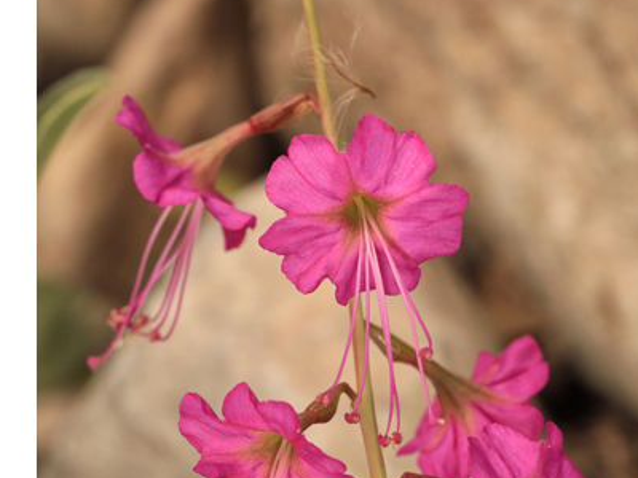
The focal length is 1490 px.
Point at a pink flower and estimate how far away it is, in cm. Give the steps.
Pixel: (364, 227)
Endpoints: (358, 125), (399, 440)
Apparent size = √((399 - 358)² + (440 - 125)²) = 318 px
Physical size ≈ 1.5 cm
Depth = focal length × physical size / apparent size = 1490 × 1.5 / 318 = 7.0 cm
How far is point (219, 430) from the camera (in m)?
0.074
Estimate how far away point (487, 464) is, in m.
0.071
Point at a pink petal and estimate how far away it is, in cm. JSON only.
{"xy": [388, 160], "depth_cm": 7.1}
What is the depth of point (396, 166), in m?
0.072
